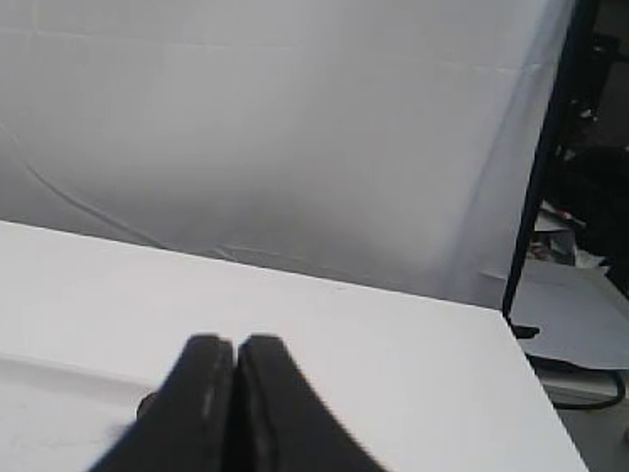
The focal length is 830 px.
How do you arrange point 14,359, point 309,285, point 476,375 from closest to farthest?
point 14,359
point 476,375
point 309,285

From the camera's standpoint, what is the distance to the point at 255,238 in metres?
0.81

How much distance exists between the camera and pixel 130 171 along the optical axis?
78.7 cm

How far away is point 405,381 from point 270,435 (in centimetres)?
53.2

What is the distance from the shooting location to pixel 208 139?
776mm

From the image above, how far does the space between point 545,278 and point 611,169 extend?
91.18 inches

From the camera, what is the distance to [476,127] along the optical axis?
2.518ft

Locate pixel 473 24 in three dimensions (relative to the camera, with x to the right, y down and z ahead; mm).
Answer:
(136, -184, 737)

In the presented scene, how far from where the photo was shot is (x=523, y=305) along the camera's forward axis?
3.713 feet

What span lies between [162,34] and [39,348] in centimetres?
33.1

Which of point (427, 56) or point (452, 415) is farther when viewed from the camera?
point (427, 56)

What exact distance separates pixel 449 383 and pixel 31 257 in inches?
13.48

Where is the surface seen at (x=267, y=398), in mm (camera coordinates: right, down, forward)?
(-5, 19, 96)

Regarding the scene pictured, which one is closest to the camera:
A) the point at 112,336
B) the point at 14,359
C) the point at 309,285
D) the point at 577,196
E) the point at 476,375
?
the point at 14,359

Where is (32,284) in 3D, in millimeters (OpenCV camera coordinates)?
(-215, 37, 618)

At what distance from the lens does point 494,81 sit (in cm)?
75.3

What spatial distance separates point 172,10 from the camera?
734mm

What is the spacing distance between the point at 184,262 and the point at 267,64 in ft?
0.64

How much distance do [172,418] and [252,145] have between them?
0.70 m

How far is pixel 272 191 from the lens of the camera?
79.3 centimetres

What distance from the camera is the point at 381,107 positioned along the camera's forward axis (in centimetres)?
76.2

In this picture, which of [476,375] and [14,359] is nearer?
[14,359]

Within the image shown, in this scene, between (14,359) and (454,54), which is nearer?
(14,359)
